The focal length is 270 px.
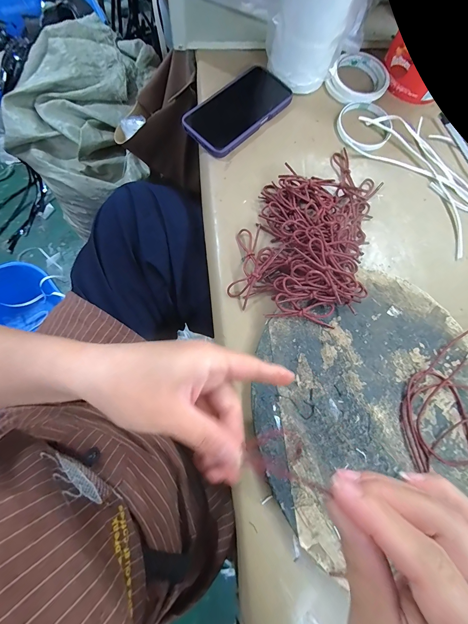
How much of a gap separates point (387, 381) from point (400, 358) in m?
0.032

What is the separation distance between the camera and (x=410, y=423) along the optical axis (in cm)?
30.3

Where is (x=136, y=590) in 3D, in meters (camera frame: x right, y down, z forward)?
(-0.091, 0.261, 0.255)

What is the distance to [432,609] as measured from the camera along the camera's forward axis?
0.100 metres

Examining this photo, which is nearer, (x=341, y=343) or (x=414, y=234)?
(x=341, y=343)

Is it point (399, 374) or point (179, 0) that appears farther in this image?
point (179, 0)

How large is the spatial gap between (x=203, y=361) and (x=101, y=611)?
184 millimetres

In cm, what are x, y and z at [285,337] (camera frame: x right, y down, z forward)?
(6.0, 3.0, 31.6)

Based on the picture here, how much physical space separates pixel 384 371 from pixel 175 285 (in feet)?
0.957

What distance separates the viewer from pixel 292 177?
0.349 metres

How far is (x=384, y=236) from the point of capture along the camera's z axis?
0.372 meters

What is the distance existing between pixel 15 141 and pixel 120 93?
28.2cm

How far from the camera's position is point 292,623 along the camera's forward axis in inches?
10.61

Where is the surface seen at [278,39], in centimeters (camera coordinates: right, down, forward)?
(5.9, -35.7, 35.7)

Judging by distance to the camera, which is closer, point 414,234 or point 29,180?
point 414,234

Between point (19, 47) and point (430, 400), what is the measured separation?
1203mm

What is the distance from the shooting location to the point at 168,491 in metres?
0.334

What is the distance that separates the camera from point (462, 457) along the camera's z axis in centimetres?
29.8

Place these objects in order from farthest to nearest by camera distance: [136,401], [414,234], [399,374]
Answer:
[414,234] > [399,374] > [136,401]

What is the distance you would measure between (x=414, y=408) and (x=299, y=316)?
0.165 metres

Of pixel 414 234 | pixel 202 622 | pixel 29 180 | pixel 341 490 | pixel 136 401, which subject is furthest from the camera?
pixel 29 180

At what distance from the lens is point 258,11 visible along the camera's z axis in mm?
417

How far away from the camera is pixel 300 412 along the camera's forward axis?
11.75 inches
